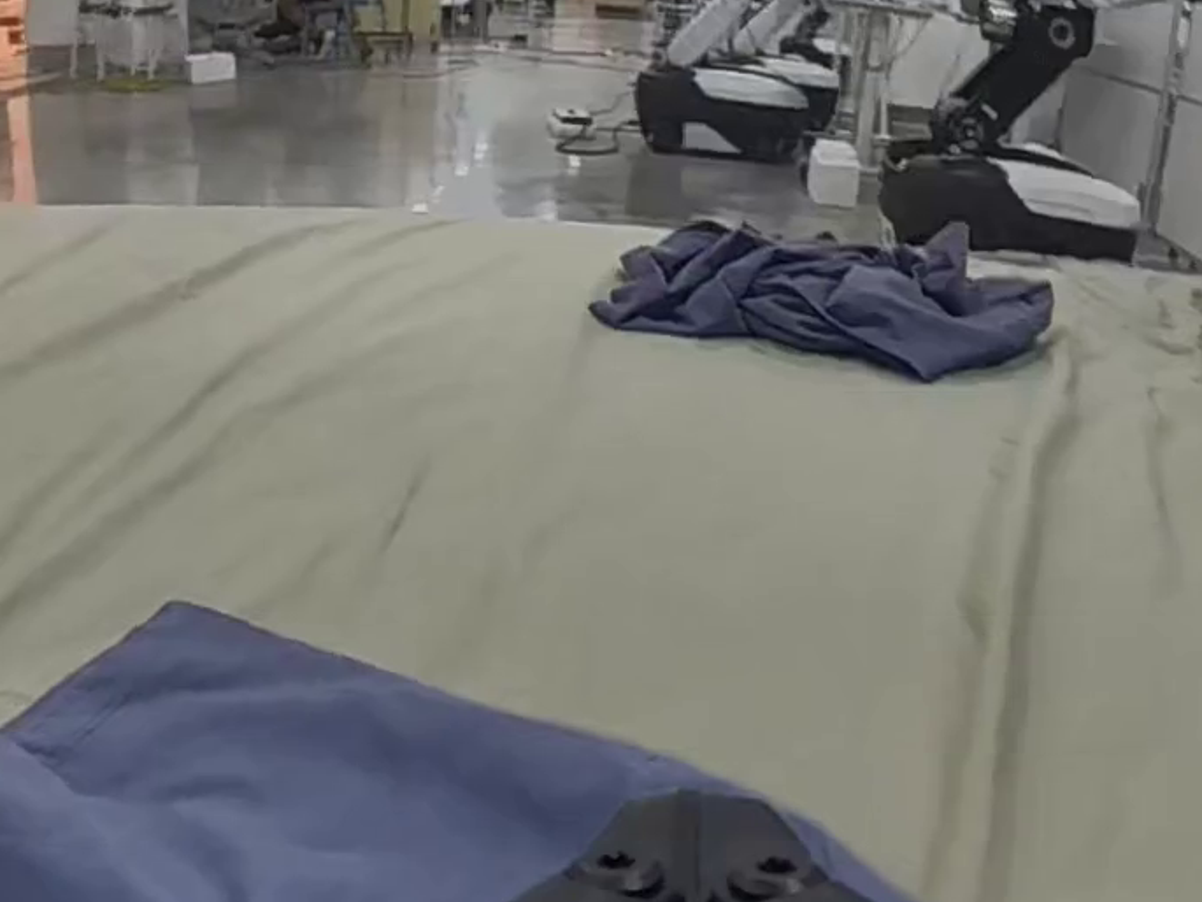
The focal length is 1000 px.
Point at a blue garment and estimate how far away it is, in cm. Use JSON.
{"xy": [892, 302], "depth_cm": 72.1}
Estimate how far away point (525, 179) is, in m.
3.536
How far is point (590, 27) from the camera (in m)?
6.742
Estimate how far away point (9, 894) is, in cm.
21.8
